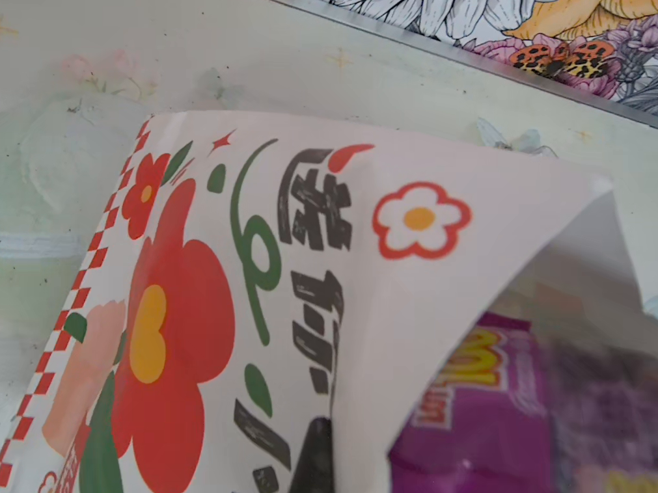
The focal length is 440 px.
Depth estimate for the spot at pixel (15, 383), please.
Around 32.7 cm
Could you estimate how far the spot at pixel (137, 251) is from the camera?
Around 20.8 cm
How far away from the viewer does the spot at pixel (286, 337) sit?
Around 11.6 cm
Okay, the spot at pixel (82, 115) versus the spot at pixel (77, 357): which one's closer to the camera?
The spot at pixel (77, 357)
